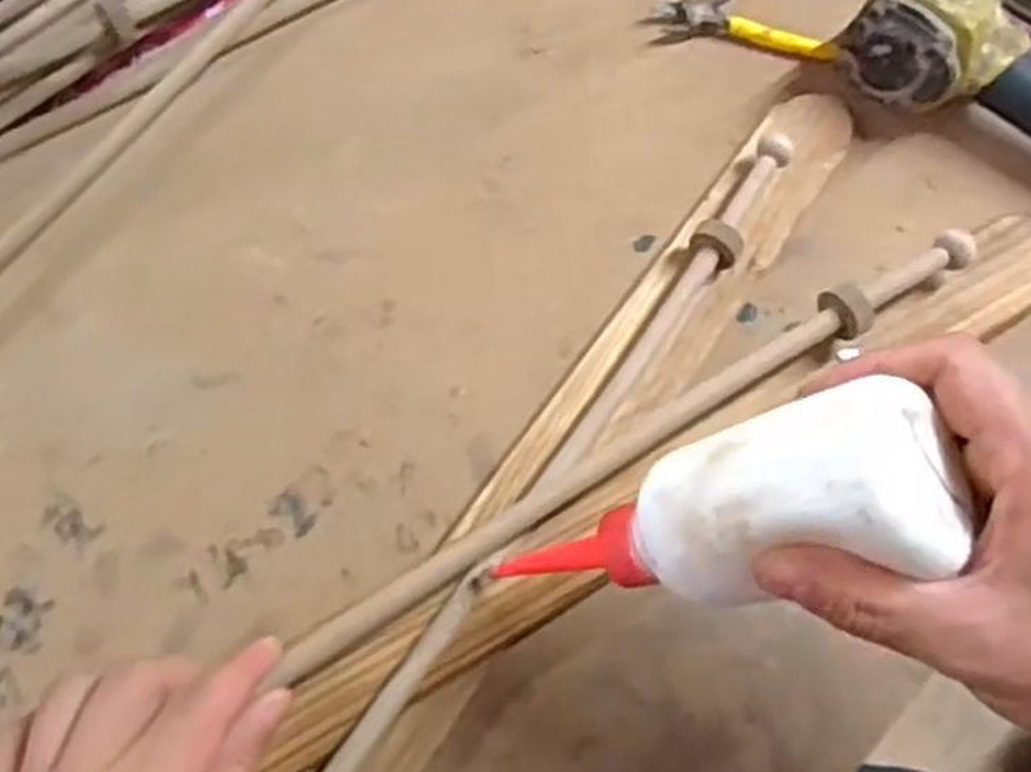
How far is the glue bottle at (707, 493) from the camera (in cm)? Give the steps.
Edges: (492, 569), (974, 508)
Real size ≈ 16.2 cm
Apparent size = √((974 - 492)² + (569 - 508)²) = 486 px
Focal length ≈ 1070 px
Depth = focal length × real size / apparent size = 1070 × 16.2 / 486 = 35.7 cm
